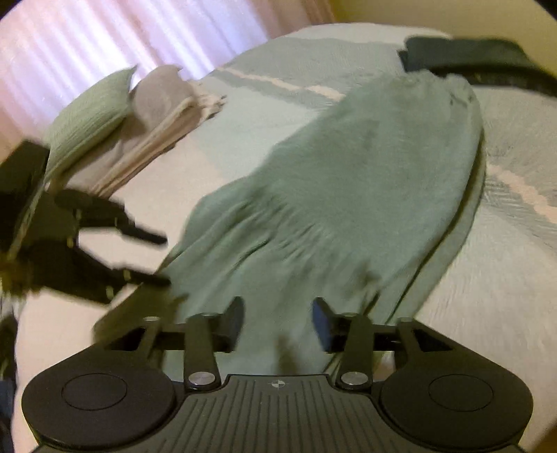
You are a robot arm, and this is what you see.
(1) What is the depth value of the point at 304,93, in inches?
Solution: Looks like 20.4 inches.
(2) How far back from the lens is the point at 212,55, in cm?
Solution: 133.9 centimetres from the camera.
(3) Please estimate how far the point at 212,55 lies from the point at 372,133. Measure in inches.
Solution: Best guess: 62.6 inches.
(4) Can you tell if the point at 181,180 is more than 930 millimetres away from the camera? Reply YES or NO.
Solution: NO
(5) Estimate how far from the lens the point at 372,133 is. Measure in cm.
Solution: 27.1 centimetres or so.
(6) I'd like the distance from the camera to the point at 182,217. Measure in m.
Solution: That's 0.427 metres.
